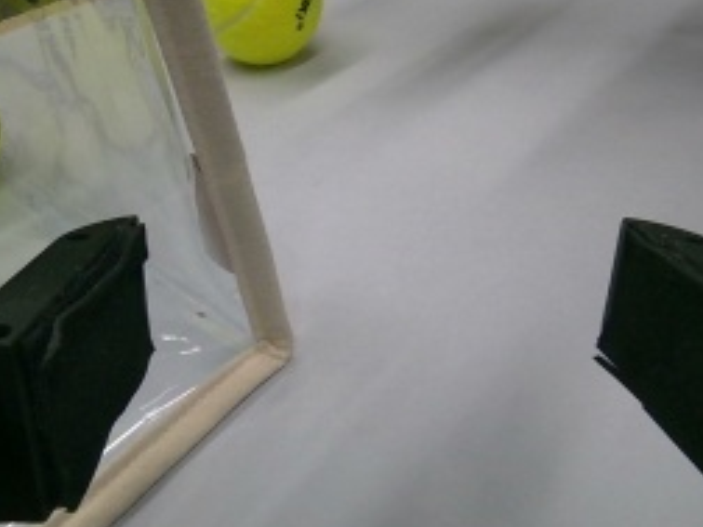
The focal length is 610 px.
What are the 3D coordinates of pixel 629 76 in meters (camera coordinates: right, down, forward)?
(0.142, -0.096, 0.310)

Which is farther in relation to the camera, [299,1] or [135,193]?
[299,1]

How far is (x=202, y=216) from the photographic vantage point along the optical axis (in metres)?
0.159

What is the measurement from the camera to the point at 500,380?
17.2cm

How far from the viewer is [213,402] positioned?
0.542 feet

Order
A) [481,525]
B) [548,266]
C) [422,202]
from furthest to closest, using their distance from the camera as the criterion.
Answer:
[422,202] → [548,266] → [481,525]

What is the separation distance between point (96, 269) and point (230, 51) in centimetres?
26.0

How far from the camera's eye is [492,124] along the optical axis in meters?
0.281

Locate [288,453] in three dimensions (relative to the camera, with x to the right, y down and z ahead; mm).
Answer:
(-16, 49, 156)

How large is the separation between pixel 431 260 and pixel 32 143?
0.669 feet

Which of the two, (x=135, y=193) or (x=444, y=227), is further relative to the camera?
(x=135, y=193)

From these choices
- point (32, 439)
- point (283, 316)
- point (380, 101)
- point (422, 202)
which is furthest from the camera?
point (380, 101)

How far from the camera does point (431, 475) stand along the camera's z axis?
0.151m

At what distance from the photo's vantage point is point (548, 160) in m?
0.256

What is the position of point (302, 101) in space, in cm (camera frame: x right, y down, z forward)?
(-2.5, -8.2, 30.5)

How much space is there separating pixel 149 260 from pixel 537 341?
0.134 meters

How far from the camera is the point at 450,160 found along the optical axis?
0.258 meters

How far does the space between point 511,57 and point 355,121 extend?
0.109m

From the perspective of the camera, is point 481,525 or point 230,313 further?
point 230,313

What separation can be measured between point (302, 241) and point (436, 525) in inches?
4.40

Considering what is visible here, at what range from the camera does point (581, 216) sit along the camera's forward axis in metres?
0.226

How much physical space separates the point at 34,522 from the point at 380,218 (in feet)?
0.564

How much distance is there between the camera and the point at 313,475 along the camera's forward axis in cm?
15.2
